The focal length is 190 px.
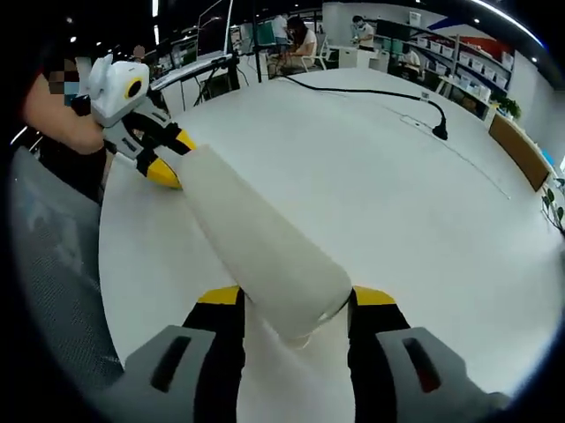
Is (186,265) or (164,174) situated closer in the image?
(186,265)

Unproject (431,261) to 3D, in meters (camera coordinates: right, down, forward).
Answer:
(0.134, 0.054, 0.138)

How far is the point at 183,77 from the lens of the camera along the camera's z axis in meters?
0.38

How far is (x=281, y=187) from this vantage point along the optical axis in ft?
0.68

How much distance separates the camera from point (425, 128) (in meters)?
0.30

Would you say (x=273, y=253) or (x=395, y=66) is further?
(x=395, y=66)

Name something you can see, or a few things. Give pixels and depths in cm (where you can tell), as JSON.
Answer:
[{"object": "black cable", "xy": [371, 91]}, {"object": "long off-white case", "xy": [256, 242], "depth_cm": 12.5}, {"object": "white counter", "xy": [380, 177], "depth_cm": 21.0}]

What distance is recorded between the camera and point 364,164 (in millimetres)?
225

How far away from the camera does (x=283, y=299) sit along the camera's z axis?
0.10 metres

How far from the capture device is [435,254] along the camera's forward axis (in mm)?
142

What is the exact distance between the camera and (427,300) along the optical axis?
11.6cm

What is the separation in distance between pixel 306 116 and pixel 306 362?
0.35 m

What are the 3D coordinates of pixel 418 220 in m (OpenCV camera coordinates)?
(0.134, 0.017, 0.168)

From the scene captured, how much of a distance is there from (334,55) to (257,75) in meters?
2.35

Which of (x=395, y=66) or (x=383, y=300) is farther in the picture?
(x=395, y=66)

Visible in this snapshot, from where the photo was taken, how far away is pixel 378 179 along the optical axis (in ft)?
0.68

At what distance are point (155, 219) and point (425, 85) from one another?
5845 mm

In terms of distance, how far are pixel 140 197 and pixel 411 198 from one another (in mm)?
370
